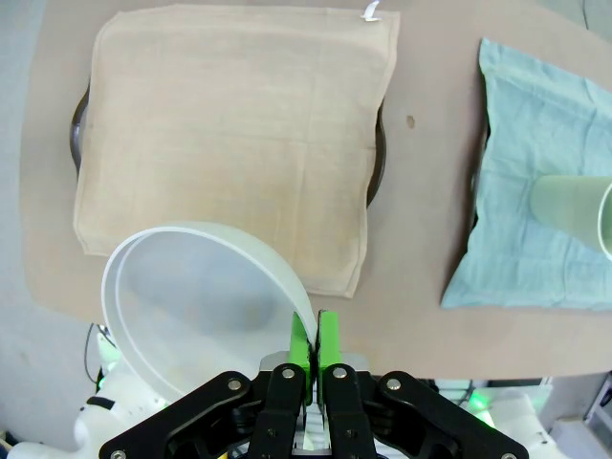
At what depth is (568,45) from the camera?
36.0 centimetres

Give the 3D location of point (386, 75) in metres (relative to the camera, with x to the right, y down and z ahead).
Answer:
(0.093, -0.189, 0.366)

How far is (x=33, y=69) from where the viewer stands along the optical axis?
39.4 cm

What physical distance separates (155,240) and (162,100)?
0.33 metres

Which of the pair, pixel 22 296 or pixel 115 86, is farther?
pixel 22 296

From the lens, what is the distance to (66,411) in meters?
1.70

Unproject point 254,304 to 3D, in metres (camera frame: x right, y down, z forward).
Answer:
(-0.026, 0.033, 0.170)

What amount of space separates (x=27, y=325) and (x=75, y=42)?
197.1 cm

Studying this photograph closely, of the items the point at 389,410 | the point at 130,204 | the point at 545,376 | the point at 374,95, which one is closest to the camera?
the point at 389,410

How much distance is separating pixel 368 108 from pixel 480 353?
39.3cm

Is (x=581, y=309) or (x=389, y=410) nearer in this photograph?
(x=389, y=410)

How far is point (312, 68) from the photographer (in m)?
0.38

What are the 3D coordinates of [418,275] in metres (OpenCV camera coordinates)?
(0.148, 0.051, 0.446)

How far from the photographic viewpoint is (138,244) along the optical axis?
0.486 feet

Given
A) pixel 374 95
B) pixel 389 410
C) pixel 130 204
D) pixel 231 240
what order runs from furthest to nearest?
pixel 130 204 > pixel 374 95 > pixel 231 240 > pixel 389 410

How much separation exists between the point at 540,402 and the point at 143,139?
0.97m

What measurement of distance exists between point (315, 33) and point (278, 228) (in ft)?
0.82

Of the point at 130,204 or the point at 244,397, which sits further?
the point at 130,204

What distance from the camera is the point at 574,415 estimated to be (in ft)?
5.07

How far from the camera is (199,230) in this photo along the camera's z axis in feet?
0.42

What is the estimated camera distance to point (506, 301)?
431 millimetres

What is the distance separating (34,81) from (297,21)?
43.4 cm

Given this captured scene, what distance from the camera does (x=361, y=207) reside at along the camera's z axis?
0.41 m
